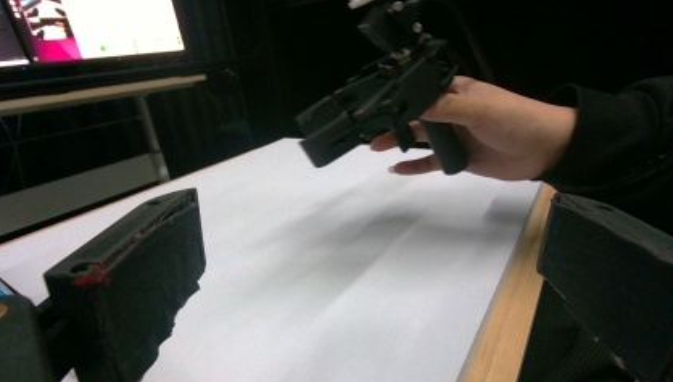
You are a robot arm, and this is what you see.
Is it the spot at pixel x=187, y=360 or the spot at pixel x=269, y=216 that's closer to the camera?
The spot at pixel x=187, y=360
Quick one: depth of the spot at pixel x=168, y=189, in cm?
54.6 cm
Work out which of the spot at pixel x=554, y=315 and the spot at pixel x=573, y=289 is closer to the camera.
The spot at pixel x=573, y=289
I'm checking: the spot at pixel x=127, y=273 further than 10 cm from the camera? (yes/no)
No
